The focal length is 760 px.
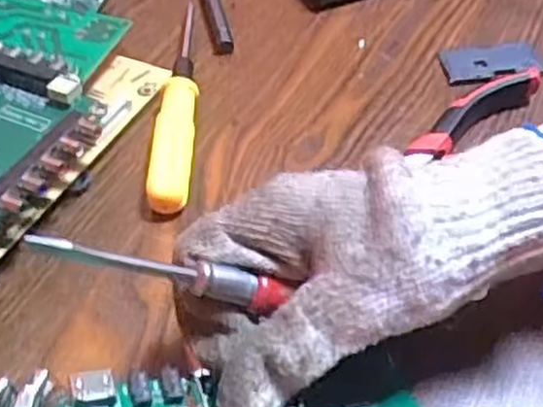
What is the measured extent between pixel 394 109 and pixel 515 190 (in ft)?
0.53

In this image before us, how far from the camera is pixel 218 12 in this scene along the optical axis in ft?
1.54

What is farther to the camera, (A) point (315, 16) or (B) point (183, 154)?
(A) point (315, 16)

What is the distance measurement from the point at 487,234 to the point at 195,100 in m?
0.20

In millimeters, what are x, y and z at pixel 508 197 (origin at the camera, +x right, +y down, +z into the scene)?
(81, -2, 258)

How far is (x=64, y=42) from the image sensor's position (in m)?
0.43

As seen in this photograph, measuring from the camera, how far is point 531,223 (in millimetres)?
258

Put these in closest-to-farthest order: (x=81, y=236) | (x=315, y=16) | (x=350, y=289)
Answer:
(x=350, y=289) < (x=81, y=236) < (x=315, y=16)

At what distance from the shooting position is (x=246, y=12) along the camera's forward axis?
0.47m

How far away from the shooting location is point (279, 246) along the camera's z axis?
0.26 m

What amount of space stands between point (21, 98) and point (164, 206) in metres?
0.10

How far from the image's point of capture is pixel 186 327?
0.27 meters

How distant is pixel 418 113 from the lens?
41.0cm

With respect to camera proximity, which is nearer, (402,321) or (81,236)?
(402,321)

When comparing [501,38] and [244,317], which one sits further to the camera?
[501,38]

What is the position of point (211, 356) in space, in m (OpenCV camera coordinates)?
(-0.021, 0.054, 0.267)

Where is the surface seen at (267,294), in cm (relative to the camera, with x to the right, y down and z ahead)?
(-0.1, 3.2, 26.9)

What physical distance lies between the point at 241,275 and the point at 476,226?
0.08m

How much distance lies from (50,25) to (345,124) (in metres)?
0.18

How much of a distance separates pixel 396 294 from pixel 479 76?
21.9 cm

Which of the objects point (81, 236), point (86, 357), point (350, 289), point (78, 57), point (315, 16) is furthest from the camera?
point (315, 16)

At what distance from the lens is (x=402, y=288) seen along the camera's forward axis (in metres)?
0.25

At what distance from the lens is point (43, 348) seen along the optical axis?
1.049ft
